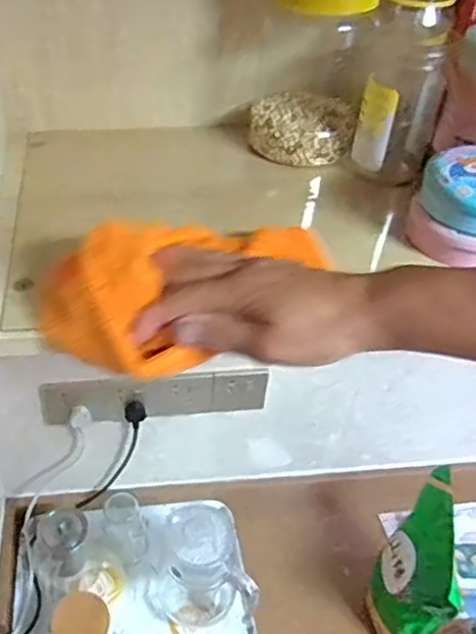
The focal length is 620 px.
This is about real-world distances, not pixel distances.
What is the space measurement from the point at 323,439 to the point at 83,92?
32.40 inches

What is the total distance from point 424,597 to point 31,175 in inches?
29.38

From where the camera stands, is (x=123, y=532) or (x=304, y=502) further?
(x=304, y=502)

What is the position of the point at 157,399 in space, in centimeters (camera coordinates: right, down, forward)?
(-13.2, 12.7, 97.0)

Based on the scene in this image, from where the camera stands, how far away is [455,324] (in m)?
0.344

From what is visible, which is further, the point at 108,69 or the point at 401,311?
the point at 108,69

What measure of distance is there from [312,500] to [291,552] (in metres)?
0.105

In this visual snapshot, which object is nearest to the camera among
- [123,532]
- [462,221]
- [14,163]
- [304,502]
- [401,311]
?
[401,311]

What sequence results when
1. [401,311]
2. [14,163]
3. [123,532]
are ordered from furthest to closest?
[123,532], [14,163], [401,311]

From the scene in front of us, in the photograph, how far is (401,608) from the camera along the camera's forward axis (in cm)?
95.1

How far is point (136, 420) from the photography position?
38.47 inches

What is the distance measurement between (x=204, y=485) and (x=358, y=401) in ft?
1.067

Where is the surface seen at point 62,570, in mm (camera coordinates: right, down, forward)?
(-285, 405, 977)

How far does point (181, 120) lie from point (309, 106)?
0.427ft

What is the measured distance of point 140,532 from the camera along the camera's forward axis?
1.077 metres

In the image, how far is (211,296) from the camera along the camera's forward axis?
1.226ft

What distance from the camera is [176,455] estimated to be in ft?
3.768

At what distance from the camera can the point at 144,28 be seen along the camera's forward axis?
0.577 m

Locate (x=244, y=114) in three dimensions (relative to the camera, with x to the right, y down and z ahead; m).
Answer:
(0.003, -0.208, 0.628)

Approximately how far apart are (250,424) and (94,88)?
0.747 metres

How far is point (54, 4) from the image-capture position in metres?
0.543

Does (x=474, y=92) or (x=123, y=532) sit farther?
(x=123, y=532)

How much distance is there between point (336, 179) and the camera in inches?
23.72
